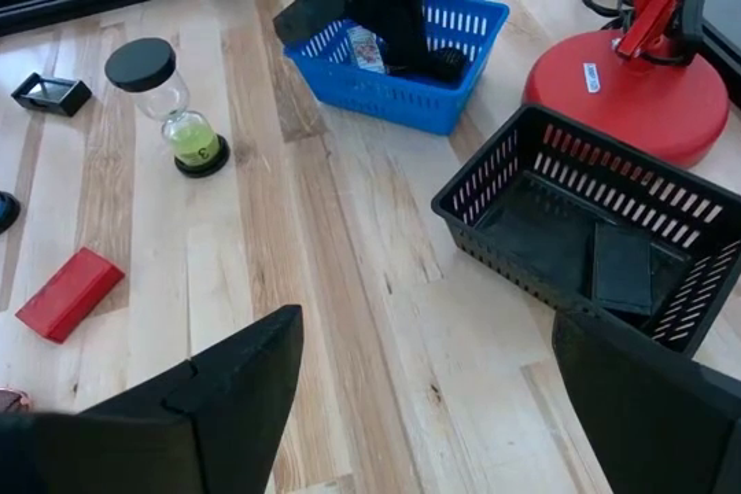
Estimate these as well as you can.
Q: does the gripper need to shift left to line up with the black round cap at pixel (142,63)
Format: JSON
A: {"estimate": true}
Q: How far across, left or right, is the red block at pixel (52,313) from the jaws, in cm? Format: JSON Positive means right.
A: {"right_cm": -23.7}
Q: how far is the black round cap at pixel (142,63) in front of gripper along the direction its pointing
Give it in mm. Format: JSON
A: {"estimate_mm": 222}
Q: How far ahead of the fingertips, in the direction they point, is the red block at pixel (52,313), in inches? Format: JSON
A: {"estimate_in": 6.6}
